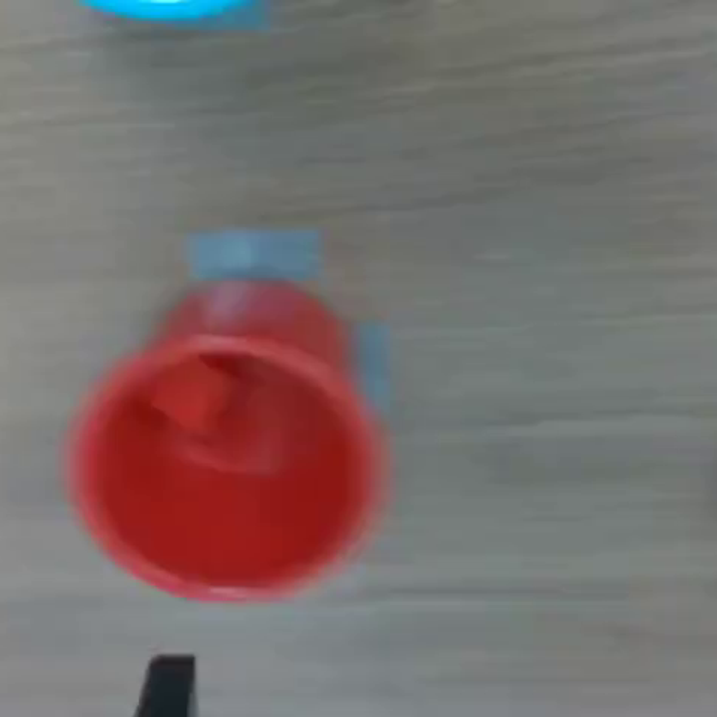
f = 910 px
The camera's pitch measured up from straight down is 26 degrees.
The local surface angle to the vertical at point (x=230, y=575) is 0 degrees.
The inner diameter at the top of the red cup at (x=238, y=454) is 9 centimetres.
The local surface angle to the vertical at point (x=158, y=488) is 2 degrees.
